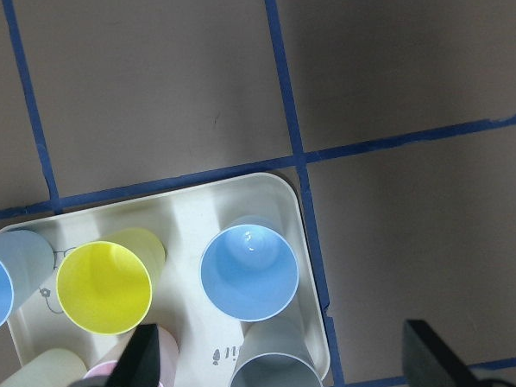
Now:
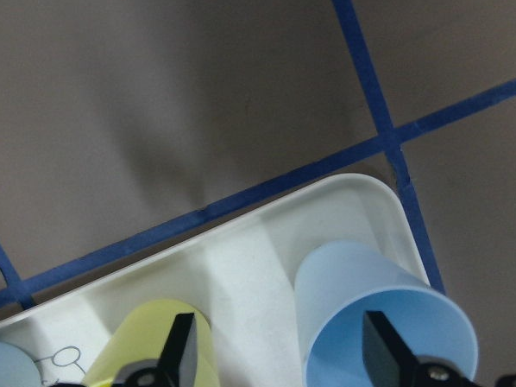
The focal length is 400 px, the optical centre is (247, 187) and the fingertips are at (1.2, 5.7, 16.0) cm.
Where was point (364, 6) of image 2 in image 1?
[296, 76]
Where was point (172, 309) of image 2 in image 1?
[144, 236]
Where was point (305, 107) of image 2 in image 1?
[250, 128]
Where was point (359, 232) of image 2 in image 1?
[271, 214]
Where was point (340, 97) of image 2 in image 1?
[273, 127]
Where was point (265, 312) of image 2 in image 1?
[202, 253]
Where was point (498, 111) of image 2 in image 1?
[371, 156]
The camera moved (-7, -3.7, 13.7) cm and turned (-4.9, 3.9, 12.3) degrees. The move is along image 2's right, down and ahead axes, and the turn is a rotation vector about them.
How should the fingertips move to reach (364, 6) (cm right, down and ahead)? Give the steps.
Same point in image 1: (296, 76)
Lens distortion: small
Without the rotation = (296, 76) rotated by (4.9, -3.9, -12.3) degrees = (241, 34)
Shift in x = 241 - 364 = -123 px
Pixels from centre = 241 - 247 = -6 px
Depth = (focal length · move right - pixels from centre · move ahead) / shift = (400 · (-7) - (-6) · 13.7) / (-123) = (-2800 - (-82.2)) / (-123) = -2717.8 / (-123) = 22.1 cm
Right of the camera = (x - centre x) · depth / focal length = (364 - 247) · 22.1 / 400 = 6.5 cm
Down from the camera = (y - centre y) · depth / focal length = (6 - 187) · 22.1 / 400 = -10.0 cm
From the fingertips = (right, down, depth) - fingertips = (6.5, -10.0, 22.1) - (1.2, 5.7, 16.0) = (5.3, -15.7, 6.1) cm
Between the fingers? no
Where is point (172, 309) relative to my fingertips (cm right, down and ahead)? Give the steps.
Same point in image 1: (144, 236)
Lens distortion: small
Without the rotation = (144, 236) rotated by (4.9, -3.9, -12.3) degrees = (125, 226)
Shift in y = 226 - 309 = -83 px
Pixels from centre = 226 - 187 = 39 px
Depth = (focal length · move down - pixels from centre · move ahead) / shift = (400 · (-3.7) - 39 · 13.7) / (-83) = (-1480 - 534.3) / (-83) = -2014.3 / (-83) = 24.3 cm
Right of the camera = (x - centre x) · depth / focal length = (172 - 247) · 24.3 / 400 = -4.6 cm
Down from the camera = (y - centre y) · depth / focal length = (309 - 187) · 24.3 / 400 = 7.4 cm
From the fingertips = (right, down, depth) - fingertips = (-4.6, 7.4, 24.3) - (1.2, 5.7, 16.0) = (-5.8, 1.7, 8.3) cm
Between the fingers? no
